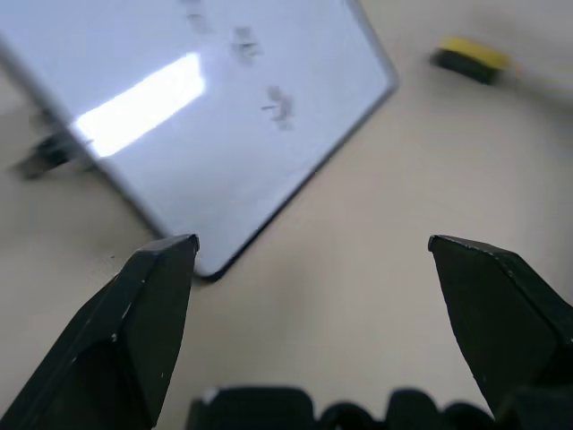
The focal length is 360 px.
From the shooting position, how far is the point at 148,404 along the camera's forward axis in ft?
0.216

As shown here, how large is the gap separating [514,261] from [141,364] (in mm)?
77

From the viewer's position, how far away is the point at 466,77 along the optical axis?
341 mm

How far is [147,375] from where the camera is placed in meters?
0.066

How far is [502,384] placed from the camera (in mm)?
71

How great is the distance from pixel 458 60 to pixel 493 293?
0.336 metres

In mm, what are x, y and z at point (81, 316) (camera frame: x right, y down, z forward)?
(-36, 18, 61)

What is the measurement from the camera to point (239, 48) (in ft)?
0.675

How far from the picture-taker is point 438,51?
36.0 cm

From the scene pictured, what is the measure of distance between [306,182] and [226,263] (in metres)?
0.081

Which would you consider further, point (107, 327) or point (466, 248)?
point (466, 248)

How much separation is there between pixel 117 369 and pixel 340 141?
0.750 ft

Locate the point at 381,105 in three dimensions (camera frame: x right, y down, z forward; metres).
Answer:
(0.081, -0.094, 0.298)

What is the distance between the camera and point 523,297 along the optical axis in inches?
2.60

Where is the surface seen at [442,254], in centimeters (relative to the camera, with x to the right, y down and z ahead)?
(4.3, 1.1, 9.7)

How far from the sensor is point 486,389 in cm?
7.6

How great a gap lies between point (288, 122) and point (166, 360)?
0.600 ft

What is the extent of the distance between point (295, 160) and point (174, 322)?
0.547 ft

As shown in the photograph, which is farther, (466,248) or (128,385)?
(466,248)

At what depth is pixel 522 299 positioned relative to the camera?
66 millimetres
